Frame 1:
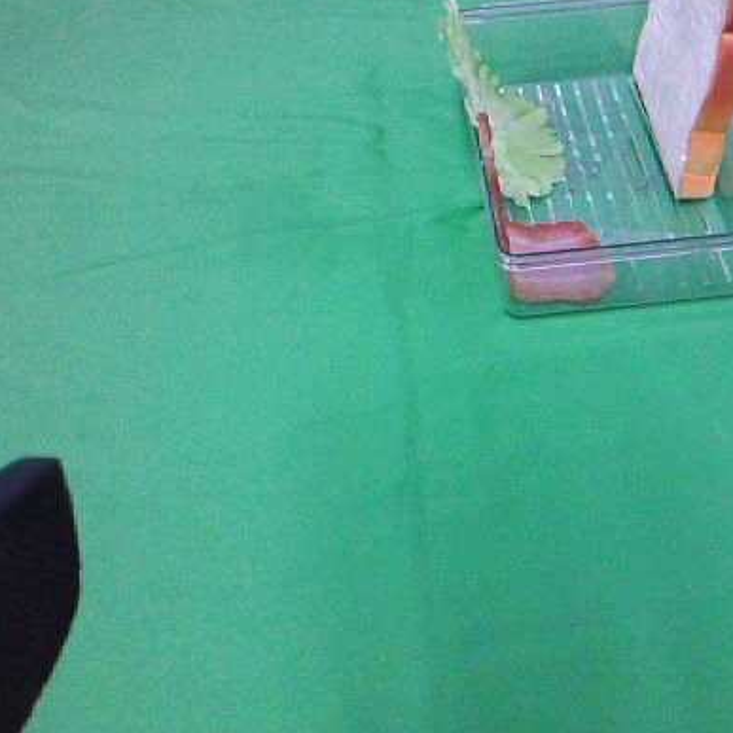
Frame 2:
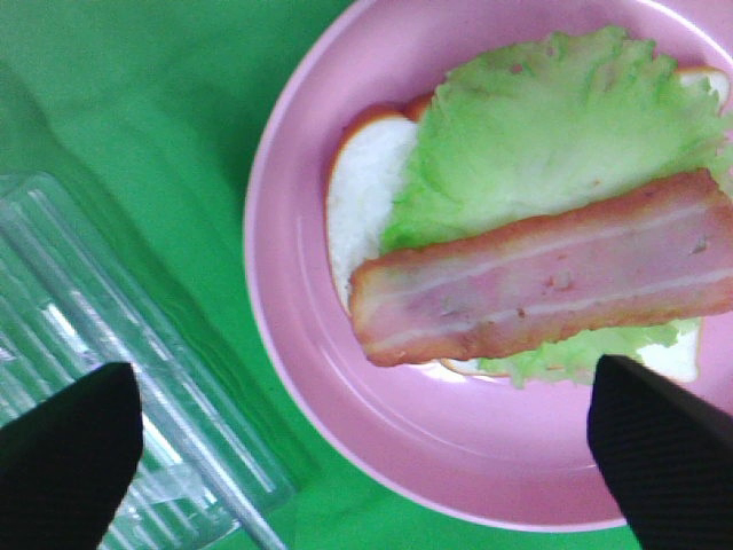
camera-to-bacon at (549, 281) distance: 18.6 centimeters.
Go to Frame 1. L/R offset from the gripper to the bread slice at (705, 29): Right: 12.5 centimeters.
